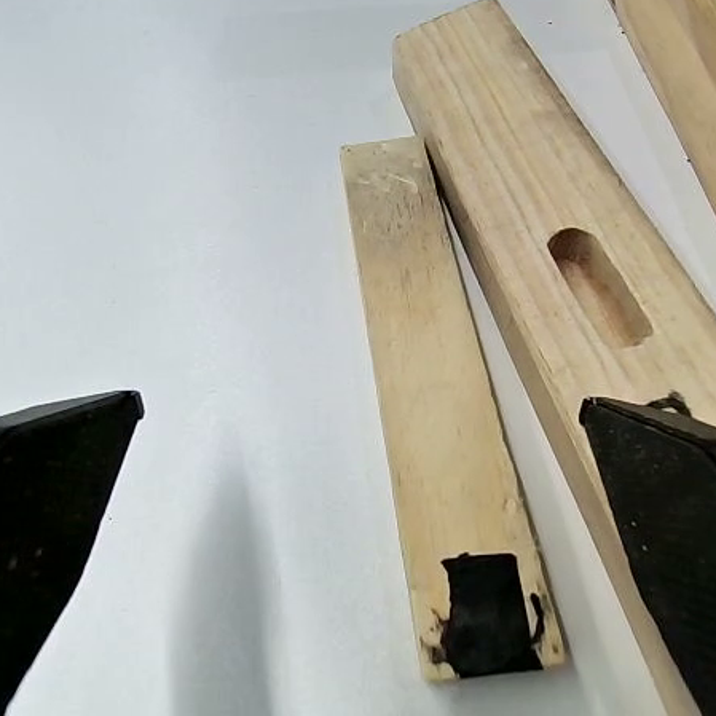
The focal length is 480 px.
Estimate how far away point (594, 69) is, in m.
0.17
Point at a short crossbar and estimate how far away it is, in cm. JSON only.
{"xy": [429, 429], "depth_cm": 10.2}
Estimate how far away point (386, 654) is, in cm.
9.7
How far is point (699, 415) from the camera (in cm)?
8.9
